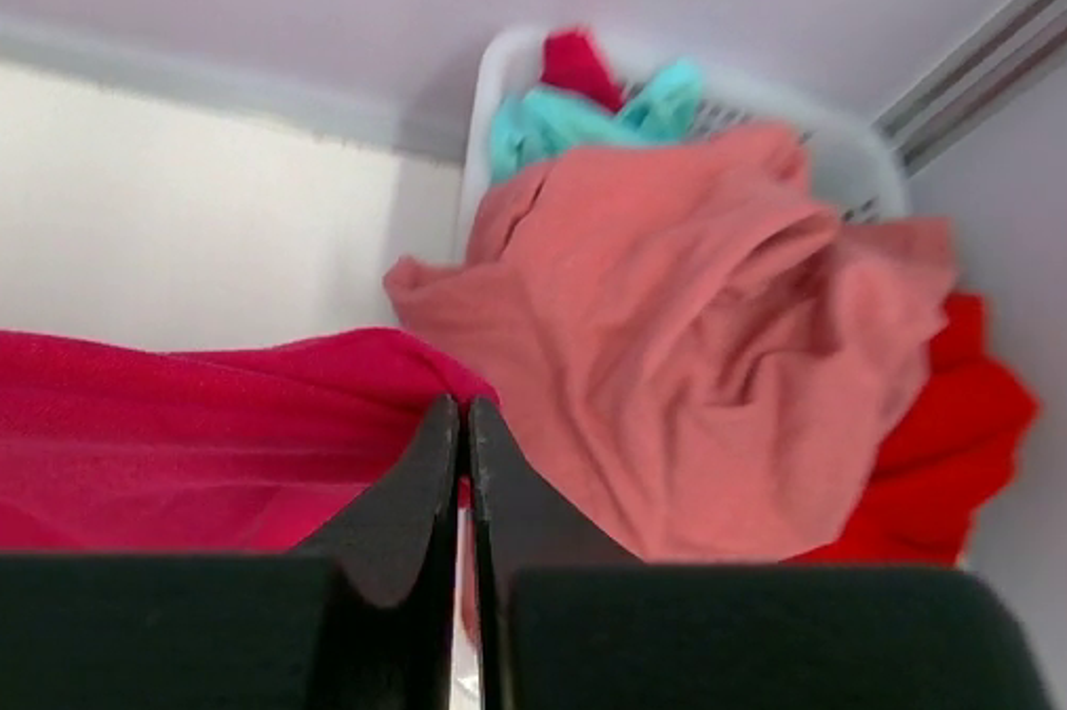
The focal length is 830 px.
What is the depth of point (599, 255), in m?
0.334
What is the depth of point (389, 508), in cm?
9.4
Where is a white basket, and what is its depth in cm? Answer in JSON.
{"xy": [857, 171], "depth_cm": 50.3}
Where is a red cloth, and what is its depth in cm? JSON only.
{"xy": [949, 456], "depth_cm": 36.6}
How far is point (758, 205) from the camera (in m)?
0.321
